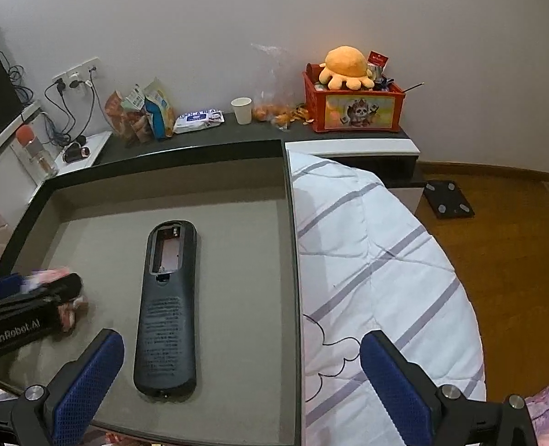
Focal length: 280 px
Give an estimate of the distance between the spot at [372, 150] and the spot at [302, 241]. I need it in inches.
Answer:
29.3 inches
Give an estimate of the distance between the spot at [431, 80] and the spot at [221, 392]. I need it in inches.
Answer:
53.0 inches
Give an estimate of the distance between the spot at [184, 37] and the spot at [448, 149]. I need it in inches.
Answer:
53.2 inches
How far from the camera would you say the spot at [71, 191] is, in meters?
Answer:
0.265 meters
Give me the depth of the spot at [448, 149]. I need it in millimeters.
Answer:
1283 millimeters
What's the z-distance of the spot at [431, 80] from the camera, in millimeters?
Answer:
996 millimeters
